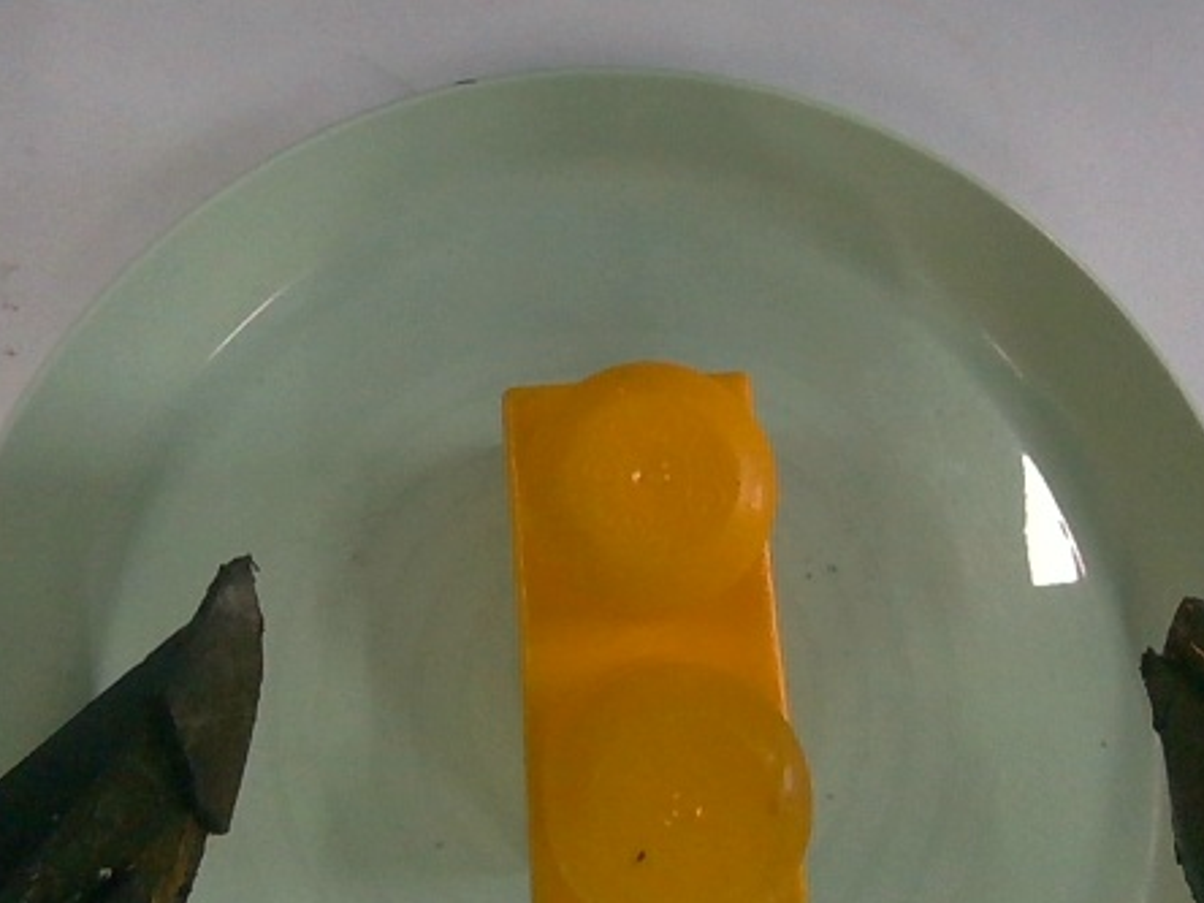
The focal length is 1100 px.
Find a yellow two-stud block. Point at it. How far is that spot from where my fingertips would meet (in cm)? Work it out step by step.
Where the fingertips would meet: at (697, 662), depth ≈ 10.0 cm
Yellow two-stud block: at (657, 646), depth ≈ 10.4 cm
Forward = object depth - fingertip depth = 10.4 - 10.0 = 0.4 cm
Right of the fingertips ≈ -0.3 cm
Down from the fingertips ≈ -0.1 cm
Straight-line distance = √(forward² + right² + down²) = √(0.4² + (-0.3)² + (-0.1)²) = 0.5 cm
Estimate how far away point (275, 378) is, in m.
0.16
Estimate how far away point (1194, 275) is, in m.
0.18
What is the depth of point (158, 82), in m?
0.18
